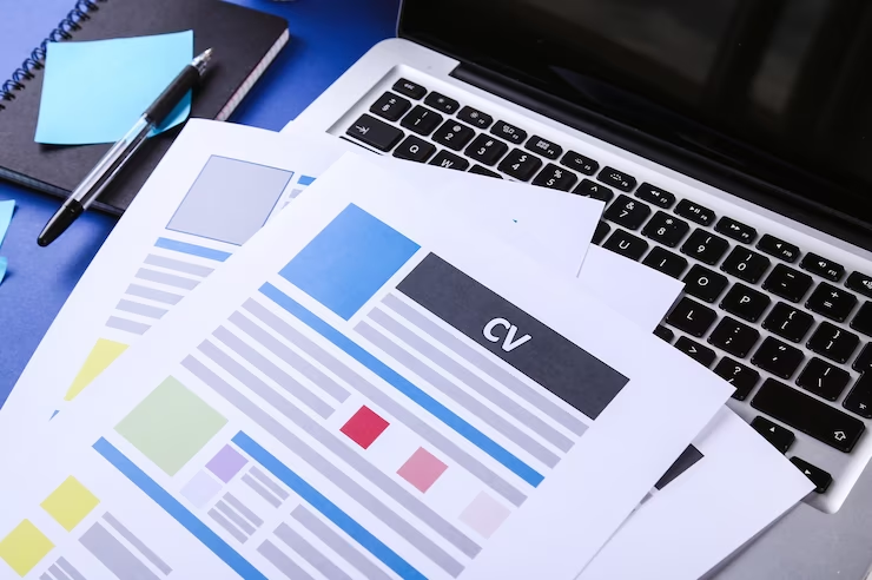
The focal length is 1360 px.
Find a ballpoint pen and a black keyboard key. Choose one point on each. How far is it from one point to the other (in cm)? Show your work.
Ballpoint pen: at (124, 150), depth ≈ 62.1 cm
Black keyboard key: at (808, 415), depth ≈ 52.7 cm
Offset across the image ≈ 30.7 cm
Depth offset = 62.1 - 52.7 = 9.4 cm
Total distance = √(offset across the image² + depth offset²) = √(30.7² + 9.4²) = 32.1 cm
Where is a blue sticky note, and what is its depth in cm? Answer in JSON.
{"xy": [109, 86], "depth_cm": 66.6}
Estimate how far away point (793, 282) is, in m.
0.567
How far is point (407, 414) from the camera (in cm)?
50.8
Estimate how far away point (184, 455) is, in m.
0.501
